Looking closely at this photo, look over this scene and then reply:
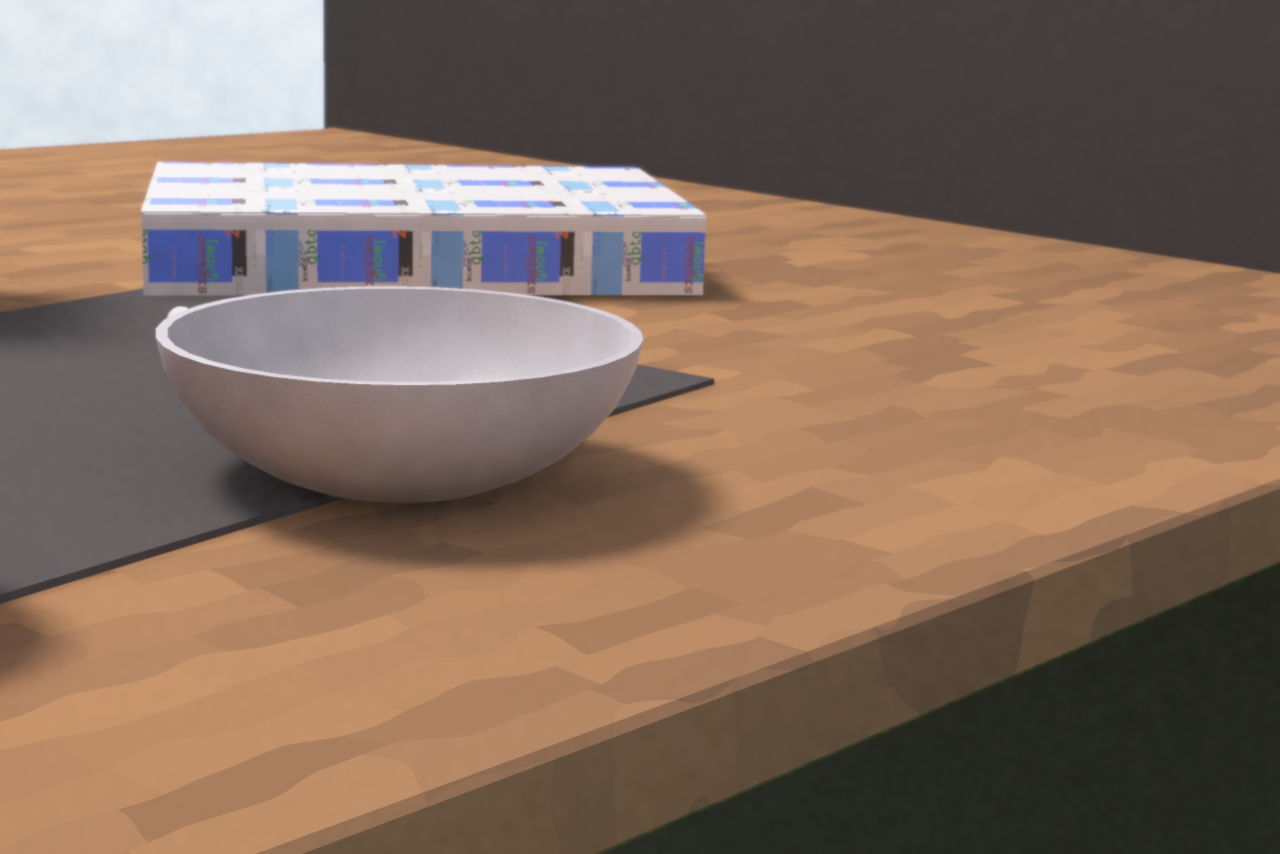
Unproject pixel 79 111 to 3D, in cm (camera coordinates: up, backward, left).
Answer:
(42.7, -274.3, 75.9)

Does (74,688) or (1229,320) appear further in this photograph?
(1229,320)

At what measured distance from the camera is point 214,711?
40.3cm

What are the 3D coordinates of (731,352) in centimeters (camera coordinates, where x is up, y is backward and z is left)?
(2.8, -75.3, -3.4)

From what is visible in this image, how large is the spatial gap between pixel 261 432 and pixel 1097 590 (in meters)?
0.221

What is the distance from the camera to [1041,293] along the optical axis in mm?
897

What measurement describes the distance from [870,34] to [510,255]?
0.366 m

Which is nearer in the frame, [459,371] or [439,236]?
[459,371]

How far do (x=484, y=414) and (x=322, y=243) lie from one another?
33.4cm

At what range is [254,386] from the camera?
0.503 meters

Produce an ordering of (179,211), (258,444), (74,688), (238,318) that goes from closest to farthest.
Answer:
(74,688) → (258,444) → (238,318) → (179,211)

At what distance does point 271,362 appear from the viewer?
1.963 ft

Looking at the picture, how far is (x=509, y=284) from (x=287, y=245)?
9.2 cm

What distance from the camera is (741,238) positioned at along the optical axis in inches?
40.20

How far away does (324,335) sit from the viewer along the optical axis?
611 millimetres

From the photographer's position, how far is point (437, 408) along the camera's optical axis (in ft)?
1.638

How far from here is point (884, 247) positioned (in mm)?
1009
